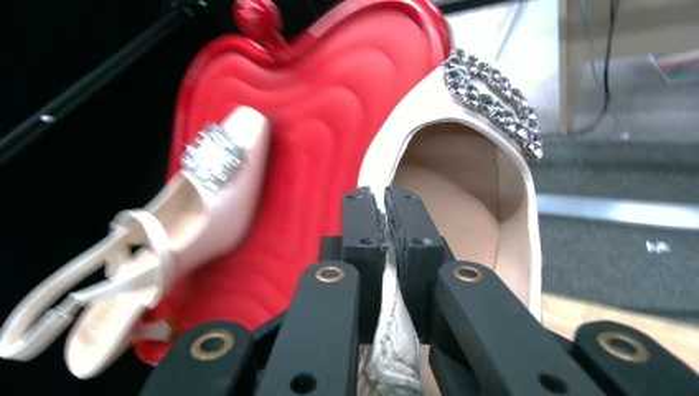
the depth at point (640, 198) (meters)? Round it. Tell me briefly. Relative to the camera, point (640, 198) sits at a depth of 1.20 m.
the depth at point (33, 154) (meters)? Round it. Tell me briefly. Relative to the camera, point (33, 154) sits at a depth of 0.93 m.
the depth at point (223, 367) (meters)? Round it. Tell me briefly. Relative to the camera, point (223, 367) sits at a depth of 0.05 m.
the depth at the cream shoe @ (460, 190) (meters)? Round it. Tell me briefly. Relative to the camera, the cream shoe @ (460, 190) sits at a depth of 0.17 m.
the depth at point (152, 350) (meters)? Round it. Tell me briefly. Relative to the camera, point (152, 350) sits at a depth of 0.31 m.
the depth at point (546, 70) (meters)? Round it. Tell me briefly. Relative to the camera, point (546, 70) sits at a depth of 1.82 m.
